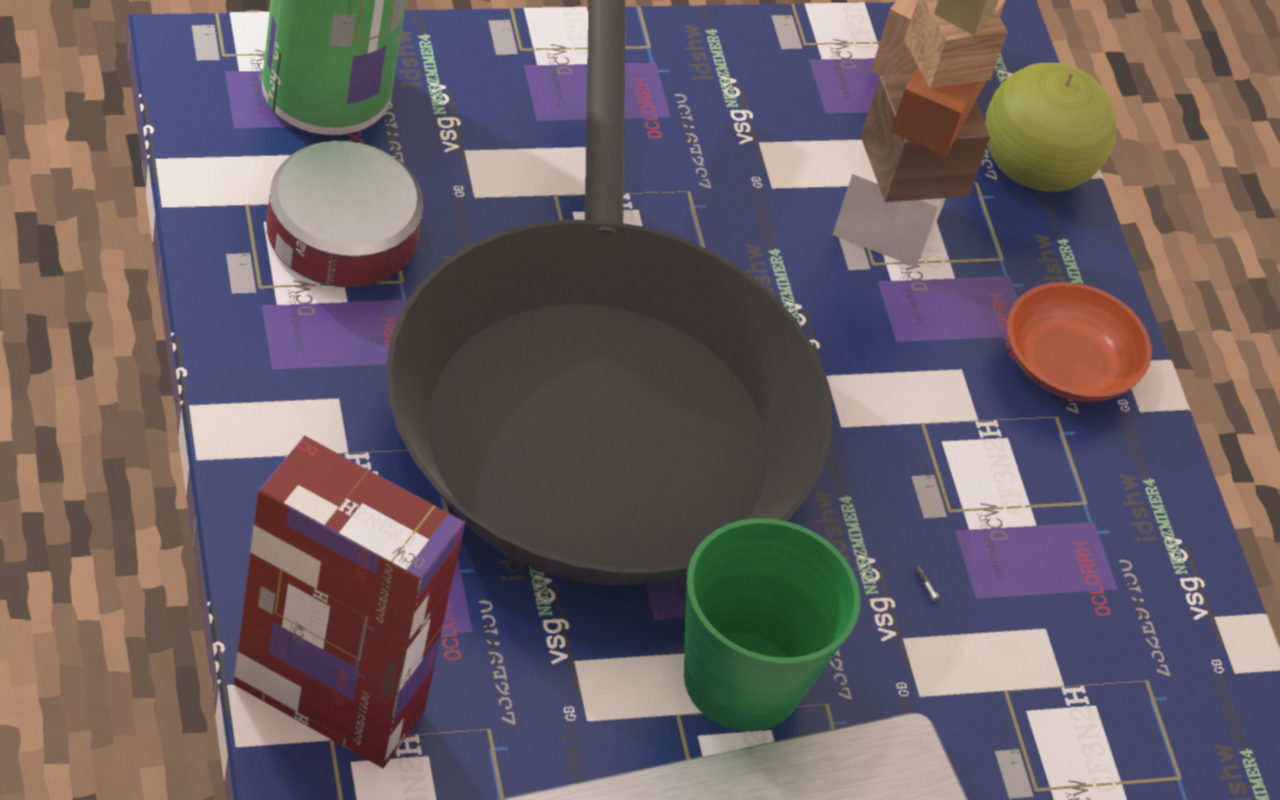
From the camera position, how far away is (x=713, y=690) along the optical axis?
1593 mm

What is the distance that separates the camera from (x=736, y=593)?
1630 millimetres

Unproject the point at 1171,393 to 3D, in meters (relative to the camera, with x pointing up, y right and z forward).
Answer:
(0.004, 0.303, 1.813)

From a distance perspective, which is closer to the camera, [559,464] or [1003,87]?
[559,464]

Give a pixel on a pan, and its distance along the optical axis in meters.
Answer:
(605, 379), 1.743 meters

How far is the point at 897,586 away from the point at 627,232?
0.250 metres

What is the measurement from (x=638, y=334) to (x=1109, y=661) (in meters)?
0.316

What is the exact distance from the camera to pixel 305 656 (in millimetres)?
1532

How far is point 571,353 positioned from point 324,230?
0.151 m

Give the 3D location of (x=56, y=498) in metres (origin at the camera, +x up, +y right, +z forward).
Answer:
(-0.081, -0.481, 2.618)

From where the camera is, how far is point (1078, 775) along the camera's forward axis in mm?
1635

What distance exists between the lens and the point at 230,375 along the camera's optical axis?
170.5 centimetres

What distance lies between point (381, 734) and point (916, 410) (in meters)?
0.393

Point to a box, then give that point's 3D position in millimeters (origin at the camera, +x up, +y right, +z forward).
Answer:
[345,600], at (-94, -138, 1484)

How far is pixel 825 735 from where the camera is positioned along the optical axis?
1.610 metres

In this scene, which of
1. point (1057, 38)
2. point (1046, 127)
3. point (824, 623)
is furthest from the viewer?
point (1057, 38)

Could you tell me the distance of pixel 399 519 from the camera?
1.462 meters

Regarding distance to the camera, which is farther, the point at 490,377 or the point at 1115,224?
the point at 1115,224

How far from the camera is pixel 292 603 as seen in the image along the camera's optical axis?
1507mm
